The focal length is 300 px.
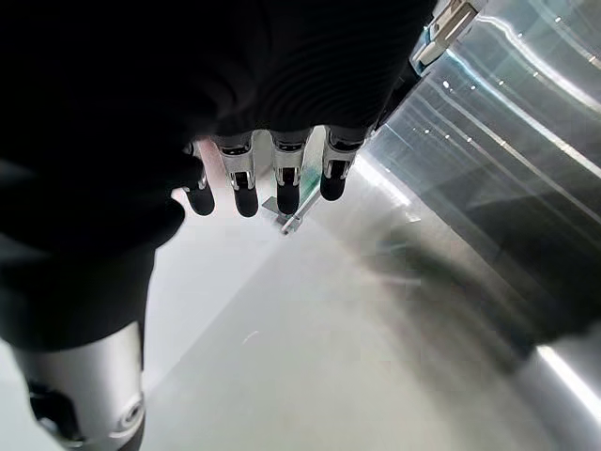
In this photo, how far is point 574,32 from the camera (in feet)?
0.590

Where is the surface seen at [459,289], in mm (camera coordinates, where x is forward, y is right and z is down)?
(126, 73, 21)

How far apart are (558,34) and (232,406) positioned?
0.305 meters

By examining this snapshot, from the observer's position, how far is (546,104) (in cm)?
18.8

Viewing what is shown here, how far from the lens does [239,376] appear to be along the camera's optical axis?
175 millimetres

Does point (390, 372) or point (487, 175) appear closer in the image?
point (390, 372)

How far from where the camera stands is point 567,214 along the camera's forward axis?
0.432 ft

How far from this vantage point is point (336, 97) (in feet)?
0.231

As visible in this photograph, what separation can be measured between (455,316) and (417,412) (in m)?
0.041

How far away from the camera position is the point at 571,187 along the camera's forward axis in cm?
17.1

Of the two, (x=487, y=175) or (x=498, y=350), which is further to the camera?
(x=487, y=175)

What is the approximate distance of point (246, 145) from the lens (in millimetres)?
135

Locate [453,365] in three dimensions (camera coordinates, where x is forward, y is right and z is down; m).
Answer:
(0.110, 0.062, 0.046)

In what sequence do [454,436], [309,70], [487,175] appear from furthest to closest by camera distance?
1. [487,175]
2. [454,436]
3. [309,70]

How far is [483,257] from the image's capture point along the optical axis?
0.131 metres

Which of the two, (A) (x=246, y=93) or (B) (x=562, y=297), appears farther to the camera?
(B) (x=562, y=297)

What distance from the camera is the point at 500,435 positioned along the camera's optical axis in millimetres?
98

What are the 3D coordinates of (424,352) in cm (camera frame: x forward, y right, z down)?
(11.4, 5.3, 4.3)

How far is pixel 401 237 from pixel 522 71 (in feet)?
0.459

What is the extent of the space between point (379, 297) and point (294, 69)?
10.2 cm

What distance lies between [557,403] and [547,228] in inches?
2.67

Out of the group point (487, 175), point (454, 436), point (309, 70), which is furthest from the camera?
point (487, 175)

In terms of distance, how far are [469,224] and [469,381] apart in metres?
0.071
